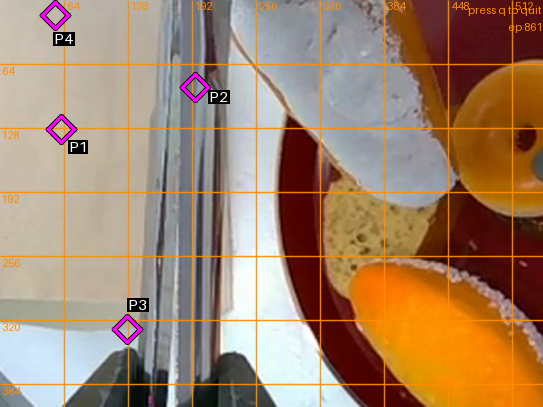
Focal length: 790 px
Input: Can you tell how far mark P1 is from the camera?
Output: approximately 400 millimeters
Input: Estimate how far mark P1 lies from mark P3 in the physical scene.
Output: approximately 213 millimeters
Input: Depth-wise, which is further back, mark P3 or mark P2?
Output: mark P3
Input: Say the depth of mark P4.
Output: approximately 405 millimeters
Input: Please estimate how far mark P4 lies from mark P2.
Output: approximately 286 millimeters
